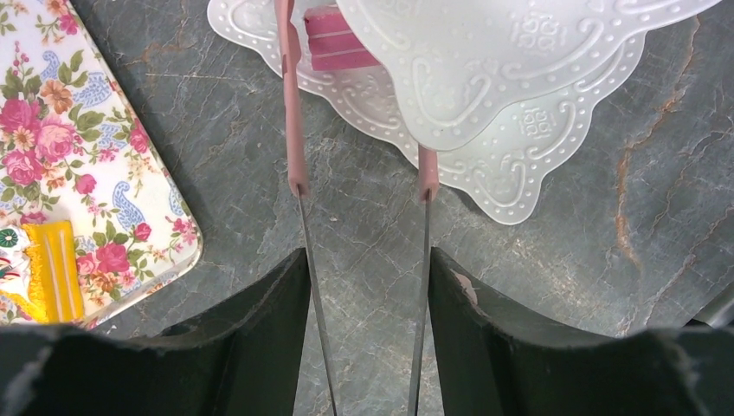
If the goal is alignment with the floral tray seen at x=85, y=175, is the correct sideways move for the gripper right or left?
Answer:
left
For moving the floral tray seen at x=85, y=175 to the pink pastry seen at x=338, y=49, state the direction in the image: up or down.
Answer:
up
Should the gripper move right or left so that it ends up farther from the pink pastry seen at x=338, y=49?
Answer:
right
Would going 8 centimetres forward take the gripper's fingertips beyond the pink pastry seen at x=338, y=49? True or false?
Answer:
False
